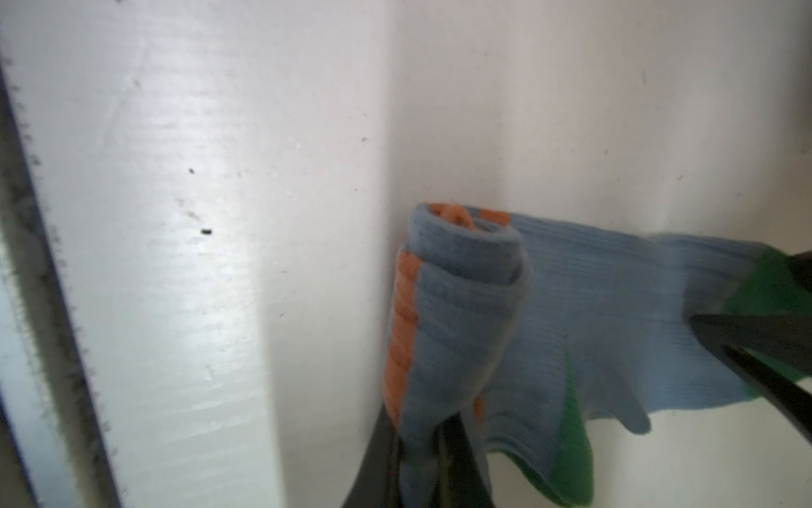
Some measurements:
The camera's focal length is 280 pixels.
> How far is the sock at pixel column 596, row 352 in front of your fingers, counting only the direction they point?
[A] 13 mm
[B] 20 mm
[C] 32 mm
C
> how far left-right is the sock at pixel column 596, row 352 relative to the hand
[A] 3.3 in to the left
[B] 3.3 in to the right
B
